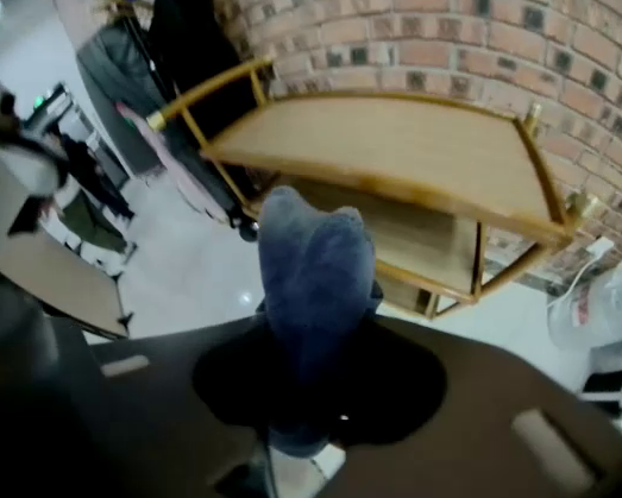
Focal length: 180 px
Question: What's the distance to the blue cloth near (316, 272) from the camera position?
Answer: about 78 mm

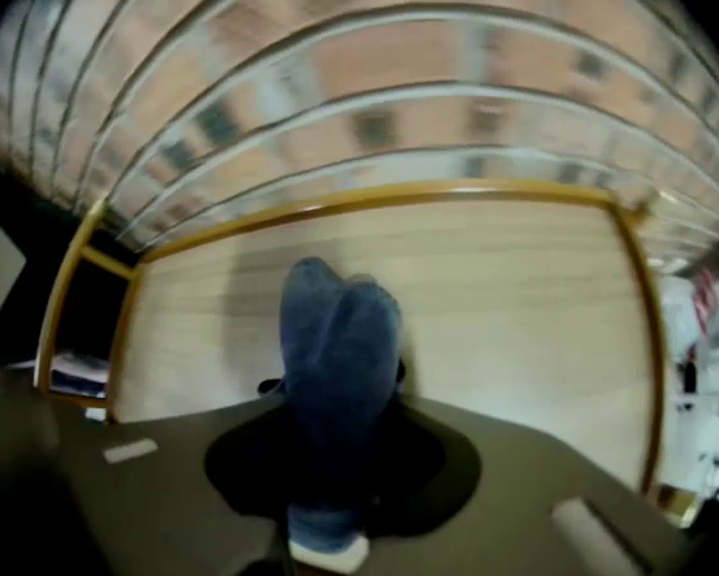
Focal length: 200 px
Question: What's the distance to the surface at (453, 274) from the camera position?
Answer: about 124 mm

